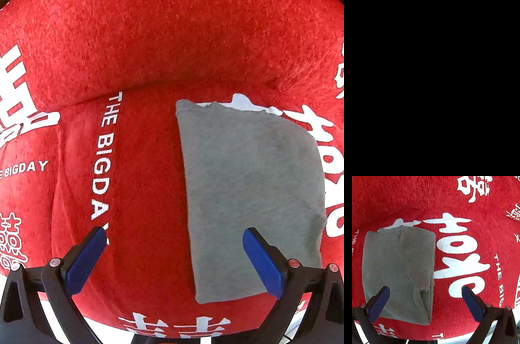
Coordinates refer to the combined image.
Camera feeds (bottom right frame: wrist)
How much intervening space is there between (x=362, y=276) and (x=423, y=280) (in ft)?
0.69

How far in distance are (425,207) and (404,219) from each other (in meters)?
0.10

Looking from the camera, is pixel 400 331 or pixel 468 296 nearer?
pixel 468 296

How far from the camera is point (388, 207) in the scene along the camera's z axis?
23.1 centimetres

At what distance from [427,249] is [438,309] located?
0.596ft

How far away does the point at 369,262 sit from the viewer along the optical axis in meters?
0.21

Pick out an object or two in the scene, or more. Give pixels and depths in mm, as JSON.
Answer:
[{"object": "garment", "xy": [394, 272], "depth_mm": 205}, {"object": "red cover", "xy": [455, 202], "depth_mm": 268}]

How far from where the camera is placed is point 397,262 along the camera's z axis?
0.692ft

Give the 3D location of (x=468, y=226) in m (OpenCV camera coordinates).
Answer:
(0.130, -0.133, 0.304)

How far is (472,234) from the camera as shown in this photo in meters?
0.29

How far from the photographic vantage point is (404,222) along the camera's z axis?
303mm

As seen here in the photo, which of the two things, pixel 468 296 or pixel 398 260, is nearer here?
pixel 468 296

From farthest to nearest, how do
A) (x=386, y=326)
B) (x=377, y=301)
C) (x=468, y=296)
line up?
(x=386, y=326) → (x=468, y=296) → (x=377, y=301)

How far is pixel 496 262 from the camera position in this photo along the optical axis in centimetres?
28.3

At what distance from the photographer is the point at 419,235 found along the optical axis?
23.7cm

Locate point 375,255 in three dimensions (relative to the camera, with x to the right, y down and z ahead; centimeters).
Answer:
(-18.7, -1.7, 21.7)

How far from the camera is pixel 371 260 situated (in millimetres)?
211

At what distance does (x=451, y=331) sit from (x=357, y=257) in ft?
1.61
